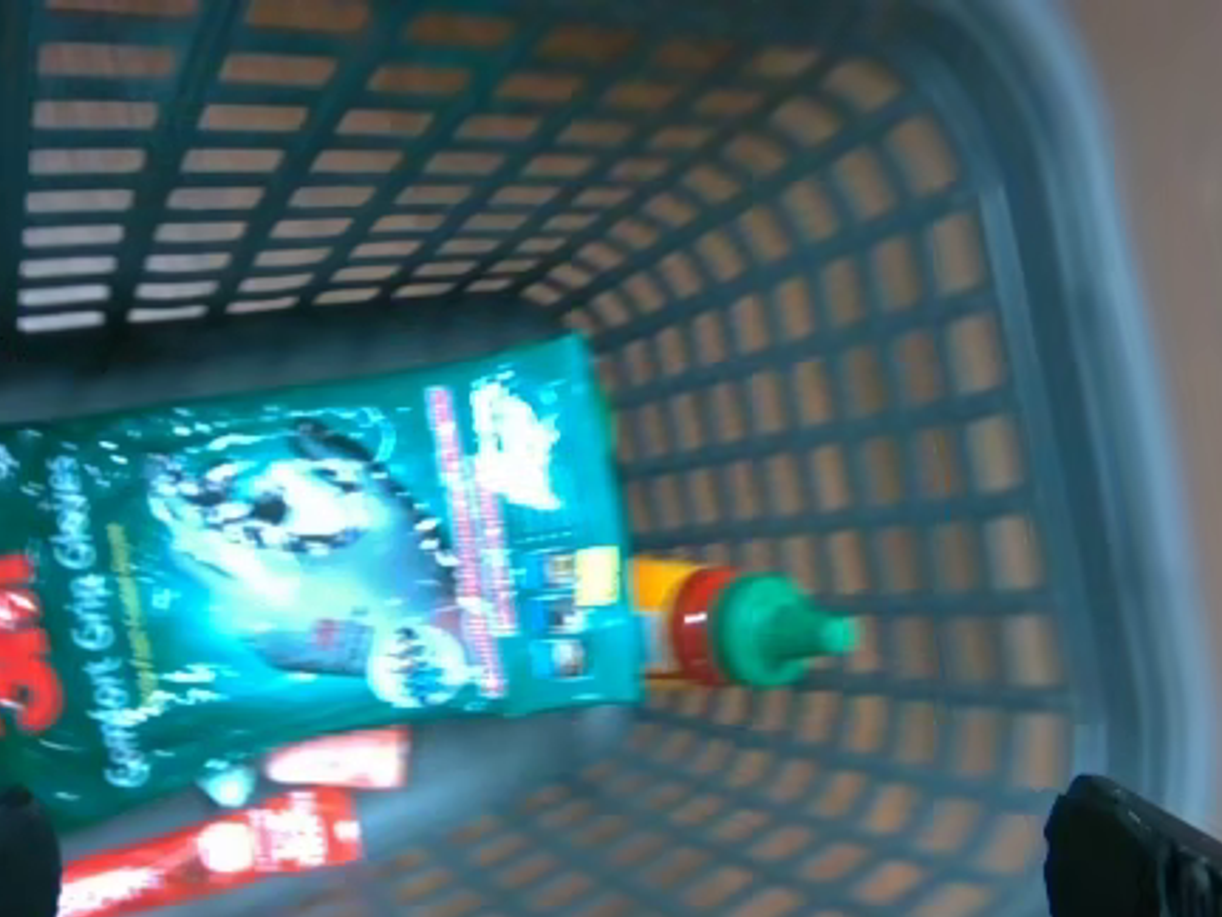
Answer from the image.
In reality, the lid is 0.049 m wide.
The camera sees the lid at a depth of 0.315 m.
